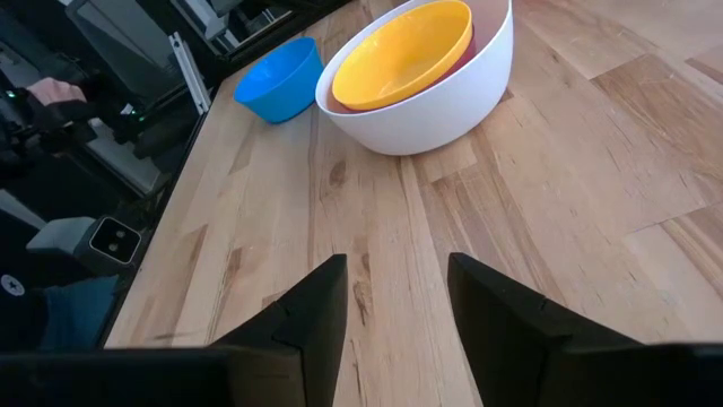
Based on the wrist camera, what up or down move of the end effector aligns it with the white bowl @ (412, 126)?
Answer:
1.8 cm up
How far forward, along the gripper's axis, is the yellow bowl @ (404, 55) from the tips of the jaws?
Answer:
approximately 26.8 cm
What is the depth gap between the gripper fingertips and the blue bowl @ (277, 86), along the approach direction only?
Answer:
approximately 32.6 cm
right shift needed to reach the blue bowl @ (277, 86)? True or false?
Answer:
false
Estimate how much forward motion is left before the fingertips draw level with the white bowl @ (412, 126).
Answer:
approximately 15.5 cm
Relative to my fingertips, how far to the side is the white bowl @ (412, 126)?
Answer:
2.2 cm to the right
How much lateral travel brings the tool tip in line with the yellow bowl @ (404, 55)?
Answer:
2.7 cm to the right
